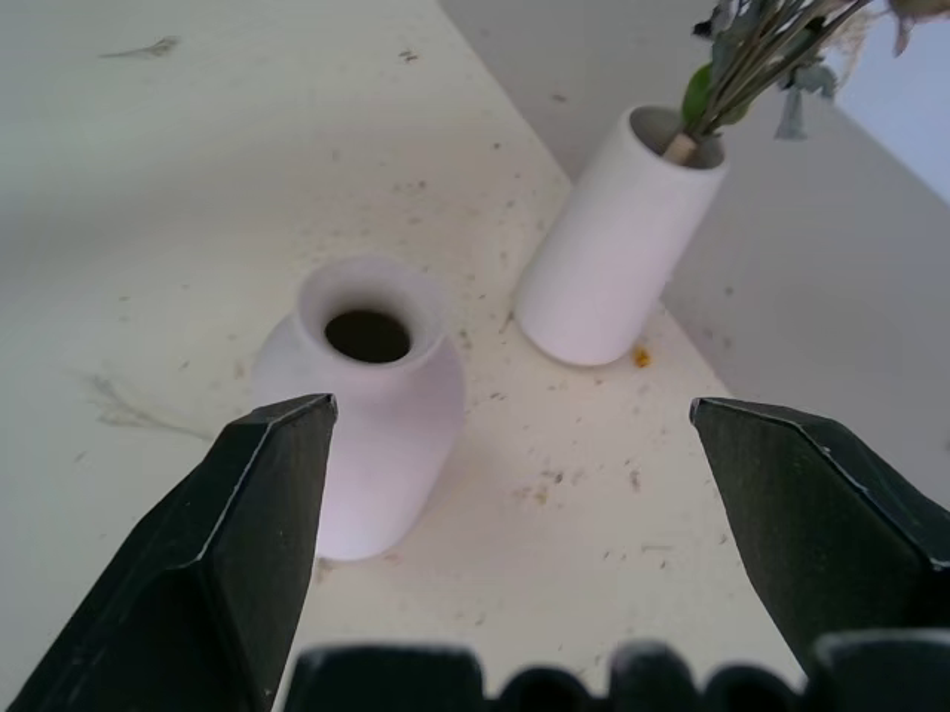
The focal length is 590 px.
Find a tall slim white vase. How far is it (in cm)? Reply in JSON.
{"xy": [595, 278], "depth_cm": 31.0}
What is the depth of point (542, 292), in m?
0.341
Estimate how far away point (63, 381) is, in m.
0.290
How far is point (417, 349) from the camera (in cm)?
18.5
